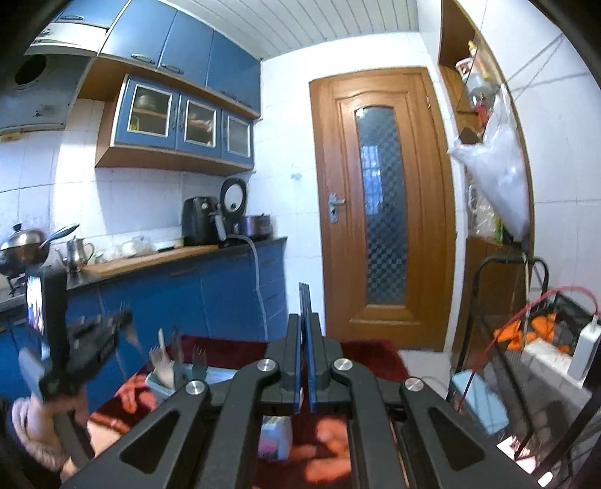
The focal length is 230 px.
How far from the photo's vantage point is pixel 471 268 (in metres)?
0.919

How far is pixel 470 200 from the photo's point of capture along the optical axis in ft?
2.970

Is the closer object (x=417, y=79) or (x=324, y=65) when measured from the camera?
(x=417, y=79)

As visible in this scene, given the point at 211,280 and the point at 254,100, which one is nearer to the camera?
the point at 211,280

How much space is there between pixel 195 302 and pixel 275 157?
1.149m

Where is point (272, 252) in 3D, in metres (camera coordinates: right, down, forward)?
(-0.186, -0.058, 1.505)

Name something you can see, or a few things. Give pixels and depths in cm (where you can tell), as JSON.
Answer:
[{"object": "wire rack", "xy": [505, 363]}, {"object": "light blue utensil box", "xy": [160, 380], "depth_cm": 25.5}]

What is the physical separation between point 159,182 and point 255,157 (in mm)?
747

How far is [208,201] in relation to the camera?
3.947 ft

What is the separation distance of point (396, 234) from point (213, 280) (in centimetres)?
105.4

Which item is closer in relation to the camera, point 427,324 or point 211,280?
point 211,280

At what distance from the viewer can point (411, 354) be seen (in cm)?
132.6

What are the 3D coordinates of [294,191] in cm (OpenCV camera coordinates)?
(-4.8, -47.6, 153.5)

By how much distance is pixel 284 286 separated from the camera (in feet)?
5.423

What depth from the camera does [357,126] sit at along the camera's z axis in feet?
4.137

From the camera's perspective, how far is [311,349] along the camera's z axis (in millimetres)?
93

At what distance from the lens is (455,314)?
1.200m

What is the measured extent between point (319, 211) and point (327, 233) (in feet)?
0.497
